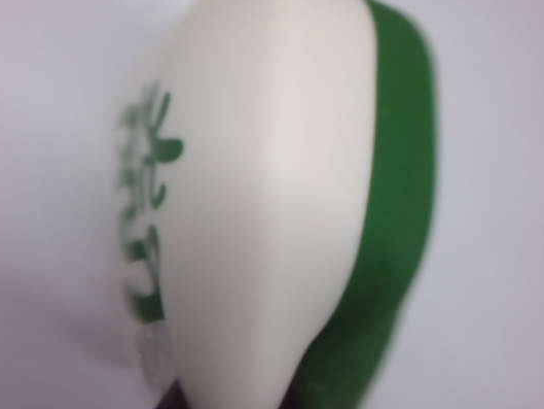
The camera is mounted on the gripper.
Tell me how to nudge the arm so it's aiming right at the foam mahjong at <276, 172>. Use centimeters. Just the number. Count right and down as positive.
0.8, -4.0

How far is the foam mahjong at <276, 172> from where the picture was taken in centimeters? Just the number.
7.6

